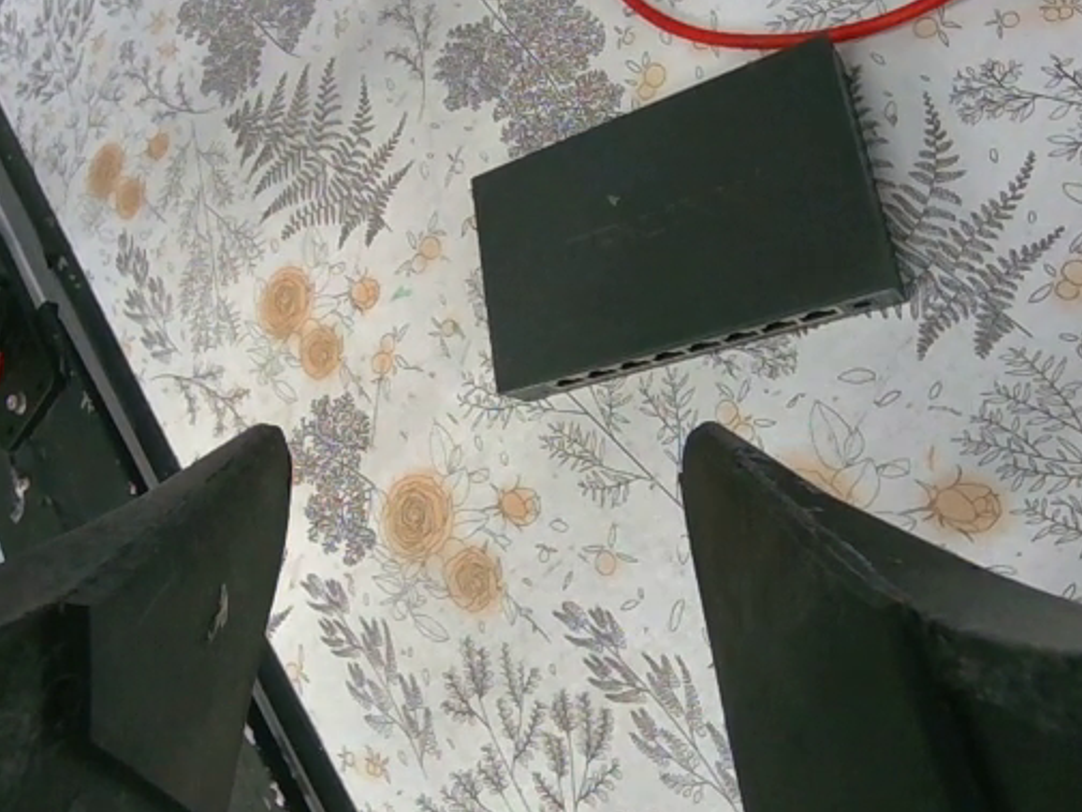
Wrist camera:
1. How much distance separates the camera from the black TP-Link switch? Report lengths in inches. No need to be exact. Format: JSON
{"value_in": 14}
2. Guess the length of the black TP-Link switch. Report lengths in inches. No need to be exact. Format: JSON
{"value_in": 6}
